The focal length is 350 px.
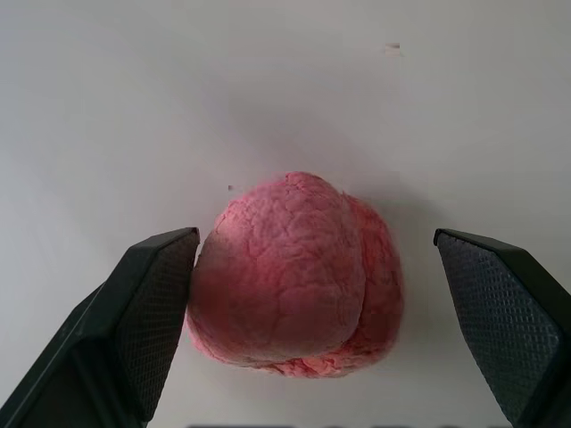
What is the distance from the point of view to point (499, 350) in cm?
7.2

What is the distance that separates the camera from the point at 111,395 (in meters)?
0.060

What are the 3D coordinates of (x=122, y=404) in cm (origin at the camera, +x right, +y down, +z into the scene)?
(-2.9, 3.4, 6.2)

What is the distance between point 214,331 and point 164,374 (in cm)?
1.4

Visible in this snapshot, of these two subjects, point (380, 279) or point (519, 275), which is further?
point (380, 279)

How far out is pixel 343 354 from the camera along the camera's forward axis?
94mm

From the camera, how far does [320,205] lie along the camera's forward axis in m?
0.086

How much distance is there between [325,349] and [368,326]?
18 millimetres

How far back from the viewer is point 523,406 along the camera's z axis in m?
0.064

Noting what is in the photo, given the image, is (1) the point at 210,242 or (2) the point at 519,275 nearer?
(2) the point at 519,275

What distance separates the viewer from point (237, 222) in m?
0.087

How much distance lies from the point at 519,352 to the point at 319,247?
4.3 cm

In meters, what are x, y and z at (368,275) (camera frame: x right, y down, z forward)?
(0.023, 0.017, 0.096)

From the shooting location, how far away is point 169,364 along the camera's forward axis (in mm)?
78

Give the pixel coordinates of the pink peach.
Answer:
(290, 277)

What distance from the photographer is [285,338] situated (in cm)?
7.5

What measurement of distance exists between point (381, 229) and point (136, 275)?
0.222 feet
